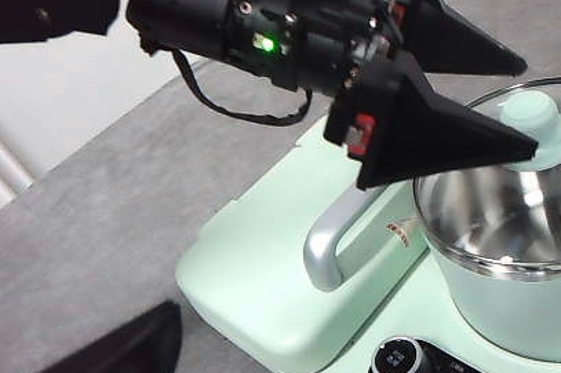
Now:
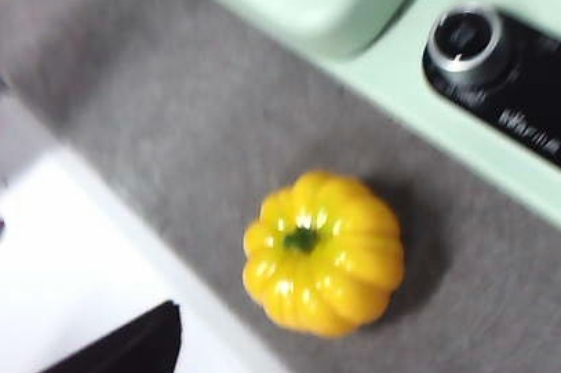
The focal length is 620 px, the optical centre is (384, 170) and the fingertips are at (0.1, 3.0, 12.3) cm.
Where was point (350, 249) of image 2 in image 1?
out of view
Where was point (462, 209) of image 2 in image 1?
out of view
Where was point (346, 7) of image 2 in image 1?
[313, 335]
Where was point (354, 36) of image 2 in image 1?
[317, 357]
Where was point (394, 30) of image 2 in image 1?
[347, 354]
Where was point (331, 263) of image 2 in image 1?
out of view
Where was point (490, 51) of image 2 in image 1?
[414, 371]
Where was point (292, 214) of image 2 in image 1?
out of view
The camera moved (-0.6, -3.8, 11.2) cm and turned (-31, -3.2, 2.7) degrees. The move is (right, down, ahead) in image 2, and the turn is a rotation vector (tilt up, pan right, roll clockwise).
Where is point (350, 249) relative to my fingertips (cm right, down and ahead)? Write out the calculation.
Same point in image 1: out of view, so can't triangulate
Depth ~ 28.9 cm
Right of the camera = (x - centre x) * depth / focal length = (350 - 384) * 28.9 / 620 = -1.6 cm
Down from the camera = (y - centre y) * depth / focal length = (249 - 170) * 28.9 / 620 = 3.7 cm
From the fingertips = (right, down, depth) - fingertips = (-1.6, 3.7, 28.9) - (0.1, 3.0, 12.3) = (-1.7, 0.7, 16.6) cm
Between the fingers? no
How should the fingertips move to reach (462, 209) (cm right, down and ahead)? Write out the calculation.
Same point in image 1: out of view, so can't triangulate
Depth ~ 32.6 cm
Right of the camera = (x - centre x) * depth / focal length = (462 - 384) * 32.6 / 620 = 4.1 cm
Down from the camera = (y - centre y) * depth / focal length = (209 - 170) * 32.6 / 620 = 2.1 cm
From the fingertips = (right, down, depth) - fingertips = (4.1, 2.1, 32.6) - (0.1, 3.0, 12.3) = (4.0, -0.9, 20.3) cm
Between the fingers? no
